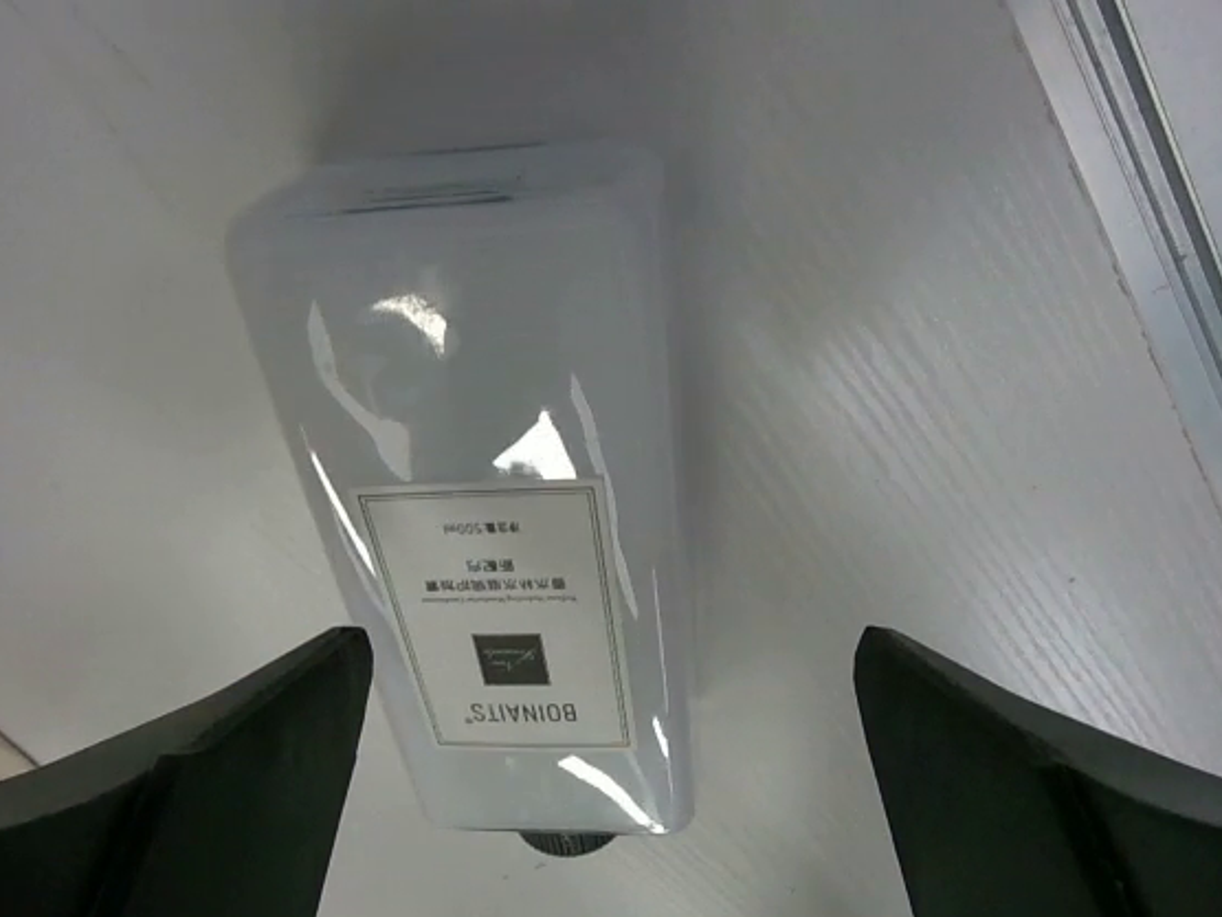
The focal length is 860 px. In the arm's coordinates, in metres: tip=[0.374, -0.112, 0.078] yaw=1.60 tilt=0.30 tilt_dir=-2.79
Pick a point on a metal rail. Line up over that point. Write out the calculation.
Metal rail: at (1205, 245)
Going straight down, the gripper lands at: (621, 572)
Gap right in the picture ~ 0.112 m
Gap up in the picture ~ 0.053 m
Picture right, in the arm's axes = (cos(yaw), sin(yaw)) = (cos(1.60), sin(1.60)) = (-0.029, 1.000)
Picture up, in the arm's axes = (-sin(yaw), cos(yaw)) = (-1.000, -0.029)
Move = gap right * picture right + gap up * picture up = 0.112 * (-0.029, 1.000) + 0.053 * (-1.000, -0.029) = (-0.056, 0.110) m
Goal = tip + move = (0.374, -0.112) + (-0.056, 0.110) = (0.318, -0.002) m
Distance to move = sqrt((-0.056)**2 + 0.110**2) = 0.123 m
Lined up already (within 0.02 m)? 0.123 >= 0.02, so no
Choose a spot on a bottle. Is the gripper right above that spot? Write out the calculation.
Bottle: at (484, 553)
Going straight down, the gripper lands at: (621, 572)
Gap right in the picture ~ -0.027 m
Gap up in the picture ~ 0.004 m
Picture right, in the arm's axes = (cos(yaw), sin(yaw)) = (cos(1.60), sin(1.60)) = (-0.029, 1.000)
Picture up, in the arm's axes = (-sin(yaw), cos(yaw)) = (-1.000, -0.029)
Move = gap right * picture right + gap up * picture up = -0.027 * (-0.029, 1.000) + 0.004 * (-1.000, -0.029) = (-0.003, -0.027) m
Goal = tip + move = (0.374, -0.112) + (-0.003, -0.027) = (0.371, -0.139) m
Distance to move = sqrt((-0.003)**2 + (-0.027)**2) = 0.027 m
Lined up (within 0.02 m)? 0.027 >= 0.02, so no
